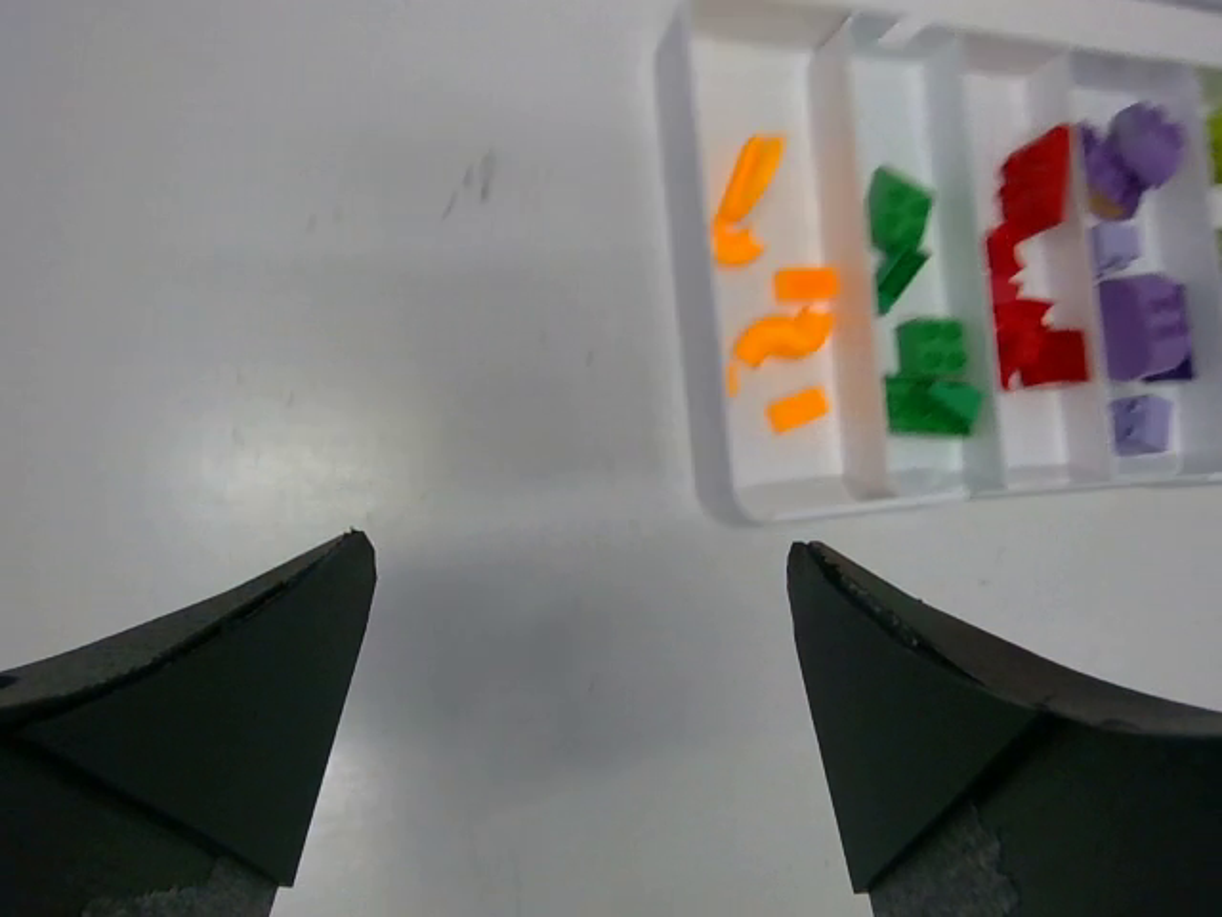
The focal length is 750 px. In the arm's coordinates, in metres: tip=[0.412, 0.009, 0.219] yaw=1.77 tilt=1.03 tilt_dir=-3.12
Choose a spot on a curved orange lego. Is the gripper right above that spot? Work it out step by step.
Curved orange lego: pixel (778, 335)
Spot straight below the gripper: (468, 552)
Error right in the image ≈ 0.156 m
Error up in the image ≈ 0.115 m
Image right, in the arm's axes = (cos(yaw), sin(yaw)) = (cos(1.77), sin(1.77)) = (-0.198, 0.980)
Image up, in the arm's axes = (-sin(yaw), cos(yaw)) = (-0.980, -0.198)
Move = error right × image right + error up × image up = 0.156 × (-0.198, 0.980) + 0.115 × (-0.980, -0.198) = (-0.144, 0.130) m
Goal = tip + move = (0.412, 0.009) + (-0.144, 0.130) = (0.268, 0.139) m
Distance to move = √((-0.144)² + 0.130²) = 0.194 m
Lined up (within 0.02 m)? 0.194 ≥ 0.02, so no
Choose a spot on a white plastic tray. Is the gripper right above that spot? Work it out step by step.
White plastic tray: pixel (863, 90)
Spot straight below the gripper: (468, 552)
Error right in the image ≈ 0.218 m
Error up in the image ≈ 0.270 m
Image right, in the arm's axes = (cos(yaw), sin(yaw)) = (cos(1.77), sin(1.77)) = (-0.198, 0.980)
Image up, in the arm's axes = (-sin(yaw), cos(yaw)) = (-0.980, -0.198)
Move = error right × image right + error up × image up = 0.218 × (-0.198, 0.980) + 0.270 × (-0.980, -0.198) = (-0.308, 0.160) m
Goal = tip + move = (0.412, 0.009) + (-0.308, 0.160) = (0.104, 0.169) m
Distance to move = √((-0.308)² + 0.160²) = 0.347 m
Lined up (within 0.02 m)? 0.347 ≥ 0.02, so no
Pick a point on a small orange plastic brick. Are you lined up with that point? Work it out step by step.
Small orange plastic brick: pixel (808, 405)
Spot straight below the gripper: (468, 552)
Error right in the image ≈ 0.176 m
Error up in the image ≈ 0.080 m
Image right, in the arm's axes = (cos(yaw), sin(yaw)) = (cos(1.77), sin(1.77)) = (-0.198, 0.980)
Image up, in the arm's axes = (-sin(yaw), cos(yaw)) = (-0.980, -0.198)
Move = error right × image right + error up × image up = 0.176 × (-0.198, 0.980) + 0.080 × (-0.980, -0.198) = (-0.113, 0.157) m
Goal = tip + move = (0.412, 0.009) + (-0.113, 0.157) = (0.299, 0.166) m
Distance to move = √((-0.113)² + 0.157²) = 0.193 m
Lined up (within 0.02 m)? 0.193 ≥ 0.02, so no
